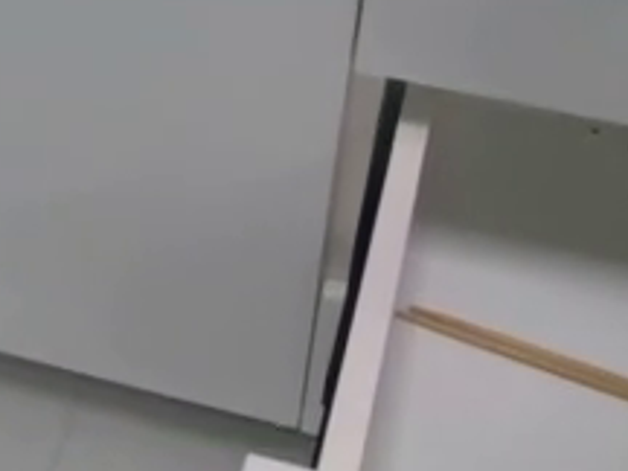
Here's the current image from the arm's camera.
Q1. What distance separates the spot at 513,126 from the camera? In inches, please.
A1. 28.1

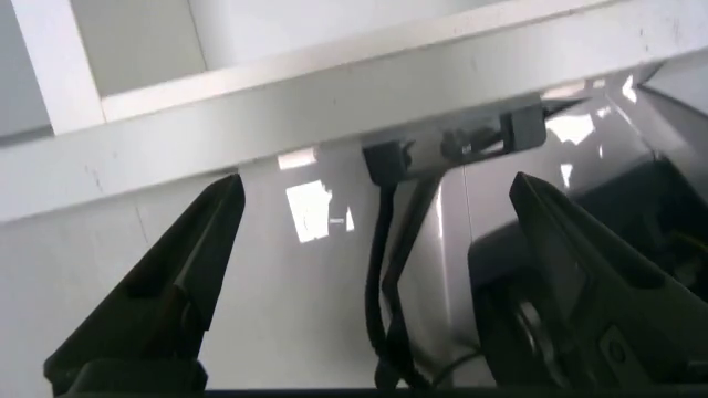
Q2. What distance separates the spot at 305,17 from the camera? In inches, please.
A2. 9.2

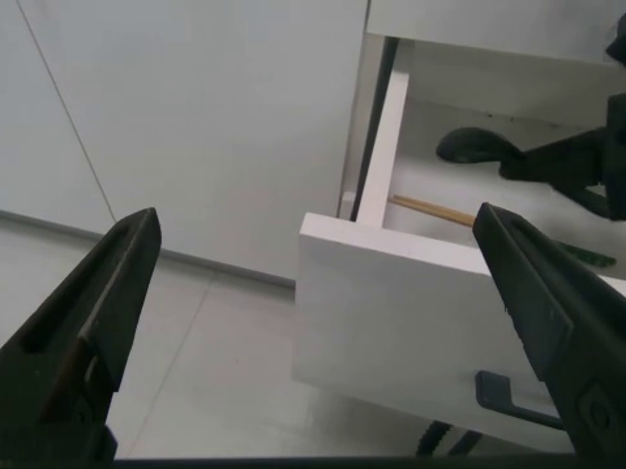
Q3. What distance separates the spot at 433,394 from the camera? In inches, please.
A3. 12.7

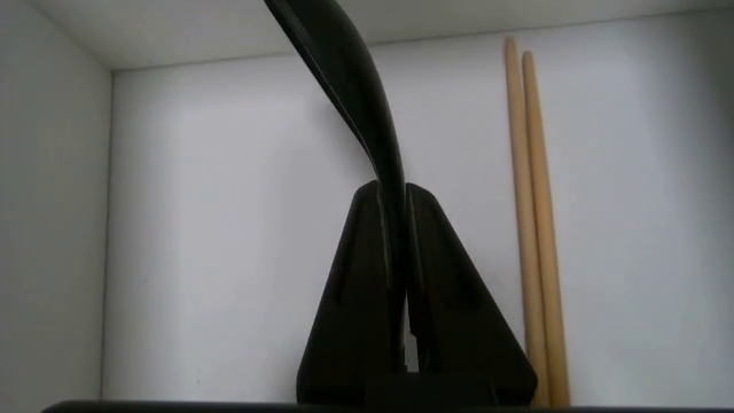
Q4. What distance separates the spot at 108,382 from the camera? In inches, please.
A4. 5.5

